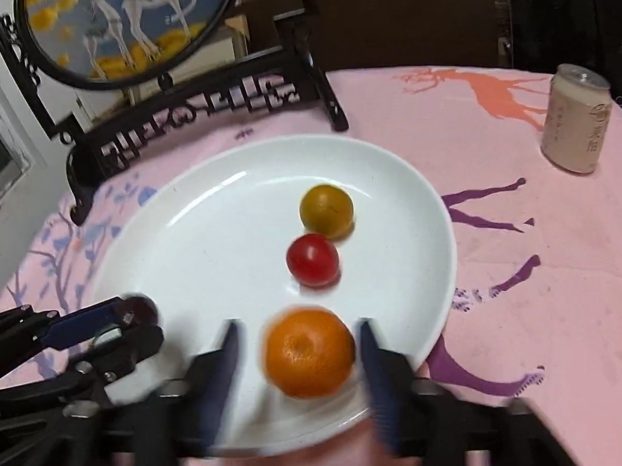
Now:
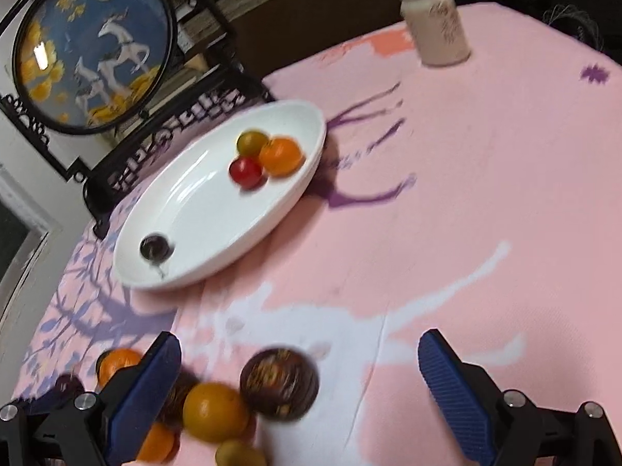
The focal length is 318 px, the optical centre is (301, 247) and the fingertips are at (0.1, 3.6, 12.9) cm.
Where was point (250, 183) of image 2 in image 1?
[316, 281]
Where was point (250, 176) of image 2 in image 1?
[319, 272]
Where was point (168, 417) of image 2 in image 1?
out of view
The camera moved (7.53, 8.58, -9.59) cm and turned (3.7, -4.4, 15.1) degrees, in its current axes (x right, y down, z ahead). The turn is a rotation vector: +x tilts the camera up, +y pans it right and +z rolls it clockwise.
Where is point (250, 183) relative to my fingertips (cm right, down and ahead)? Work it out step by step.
Same point in image 1: (316, 281)
Lens distortion: small
With the camera's turn undone = (316, 281) rotated by (-3.7, 4.4, -15.1) degrees = (352, 294)
Shift in y = 294 - 183 = 111 px
Pixels from centre = 294 - 247 = 47 px
Depth = (focal length * move down - pixels from centre * move ahead) / shift = (318 * 8.58 - 47 * (-9.59)) / 111 = (2728.44 - (-450.73)) / 111 = 3179.17 / 111 = 28.6 cm
Right of the camera ~ -4.7 cm
Down from the camera ~ -5.9 cm
Offset = (right, down, depth) - fingertips = (-4.7, -5.9, 28.6) - (0.1, 3.6, 12.9) = (-4.8, -9.5, 15.7) cm
Would the fingertips close on that exact spot? no
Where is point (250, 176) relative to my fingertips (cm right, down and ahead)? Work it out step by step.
Same point in image 1: (319, 272)
Lens distortion: small
With the camera's turn undone = (319, 272) rotated by (-3.7, 4.4, -15.1) degrees = (352, 284)
Shift in y = 284 - 176 = 108 px
Pixels from centre = 284 - 247 = 37 px
Depth = (focal length * move down - pixels from centre * move ahead) / shift = (318 * 8.58 - 37 * (-9.59)) / 108 = (2728.44 - (-354.83)) / 108 = 3083.27 / 108 = 28.5 cm
Right of the camera ~ -4.7 cm
Down from the camera ~ -6.6 cm
Offset = (right, down, depth) - fingertips = (-4.7, -6.6, 28.5) - (0.1, 3.6, 12.9) = (-4.8, -10.2, 15.6) cm
Would the fingertips close on that exact spot? no
